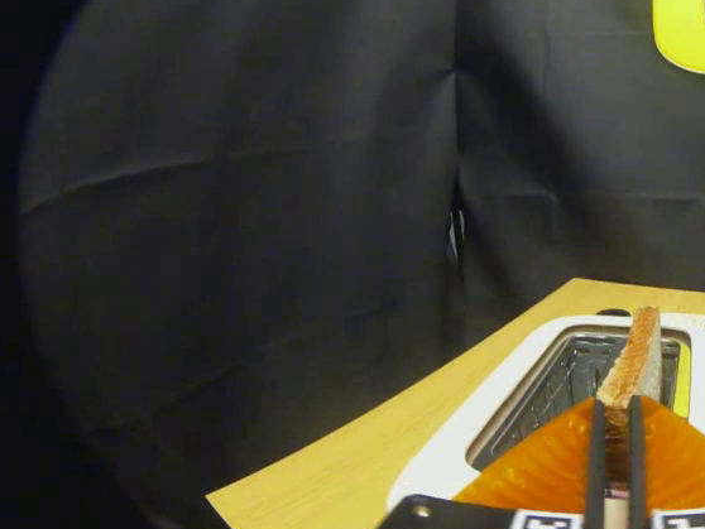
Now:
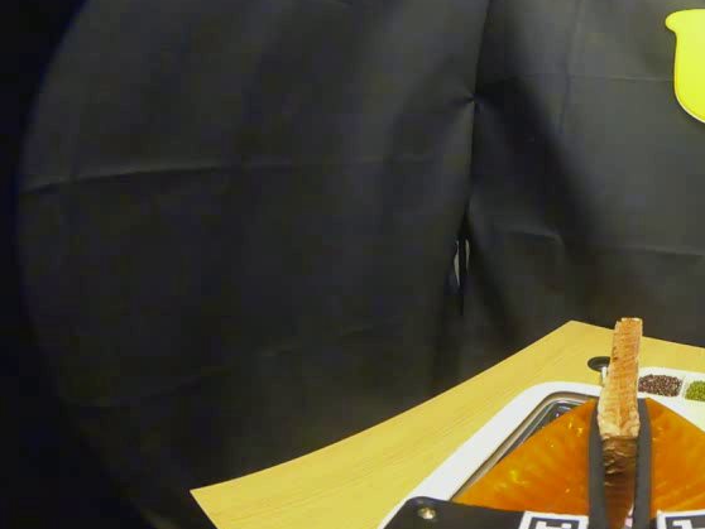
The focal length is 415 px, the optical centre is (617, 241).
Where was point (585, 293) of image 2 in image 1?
[585, 248]
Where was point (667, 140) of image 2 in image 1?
[652, 91]
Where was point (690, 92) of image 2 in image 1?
[671, 42]
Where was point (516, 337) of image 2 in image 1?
[518, 302]
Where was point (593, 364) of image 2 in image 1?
[602, 313]
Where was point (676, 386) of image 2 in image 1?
[686, 336]
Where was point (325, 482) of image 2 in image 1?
[338, 461]
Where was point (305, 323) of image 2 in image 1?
[306, 309]
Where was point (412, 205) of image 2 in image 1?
[402, 178]
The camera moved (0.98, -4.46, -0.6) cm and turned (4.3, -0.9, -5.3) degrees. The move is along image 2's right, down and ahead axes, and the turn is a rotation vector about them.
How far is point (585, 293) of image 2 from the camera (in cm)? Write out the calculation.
Same point in image 1: (585, 248)
Lens distortion: too large to triangulate
Estimated depth ≈ 88.0 cm
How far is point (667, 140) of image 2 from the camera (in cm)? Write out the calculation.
Same point in image 1: (652, 91)
Lens distortion: too large to triangulate
Estimated depth ≈ 80.1 cm
